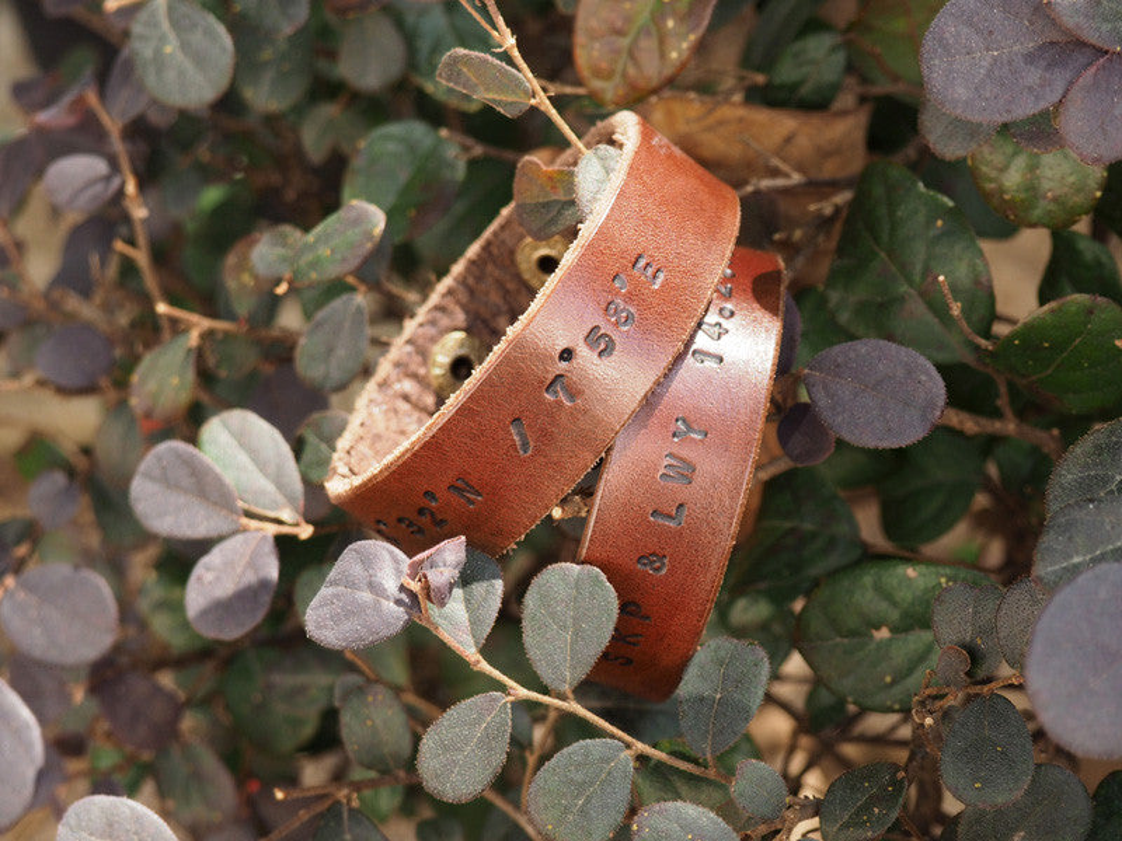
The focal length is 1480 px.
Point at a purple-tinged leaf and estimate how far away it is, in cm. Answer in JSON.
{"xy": [875, 393], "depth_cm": 21.6}
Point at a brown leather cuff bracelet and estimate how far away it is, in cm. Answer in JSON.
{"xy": [571, 386], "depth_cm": 20.2}
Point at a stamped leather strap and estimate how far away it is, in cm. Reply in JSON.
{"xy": [686, 480], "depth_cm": 20.6}
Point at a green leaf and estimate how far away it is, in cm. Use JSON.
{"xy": [908, 268], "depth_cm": 24.2}
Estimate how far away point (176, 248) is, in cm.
32.2
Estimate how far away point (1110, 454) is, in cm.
20.0
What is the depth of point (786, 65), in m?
0.263
